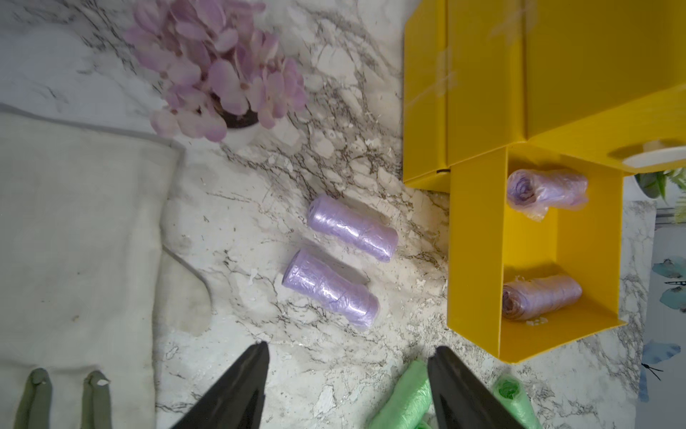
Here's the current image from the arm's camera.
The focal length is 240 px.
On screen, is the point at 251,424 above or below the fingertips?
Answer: Below.
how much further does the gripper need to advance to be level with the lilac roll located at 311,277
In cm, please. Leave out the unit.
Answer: 11.6
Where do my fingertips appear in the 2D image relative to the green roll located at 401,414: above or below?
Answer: Above.
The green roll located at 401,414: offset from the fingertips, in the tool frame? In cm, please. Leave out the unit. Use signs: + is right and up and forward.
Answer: 5.9, -20.3, 7.8
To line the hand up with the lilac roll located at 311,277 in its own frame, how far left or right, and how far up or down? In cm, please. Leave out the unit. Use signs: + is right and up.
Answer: -3.3, -6.1
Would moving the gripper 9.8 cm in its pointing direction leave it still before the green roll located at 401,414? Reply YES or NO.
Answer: NO.
